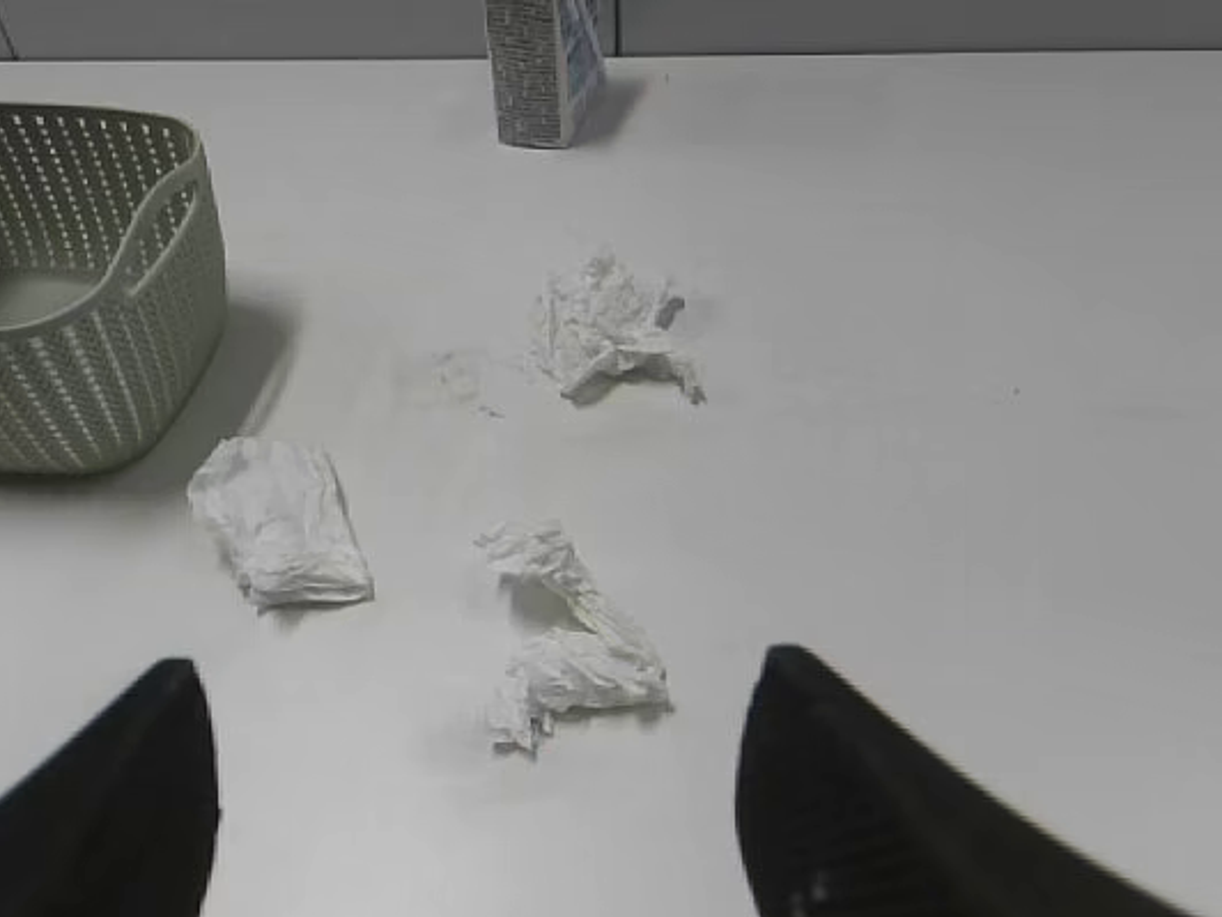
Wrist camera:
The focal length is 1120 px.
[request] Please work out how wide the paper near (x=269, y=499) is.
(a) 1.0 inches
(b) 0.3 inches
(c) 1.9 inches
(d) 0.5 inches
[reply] c
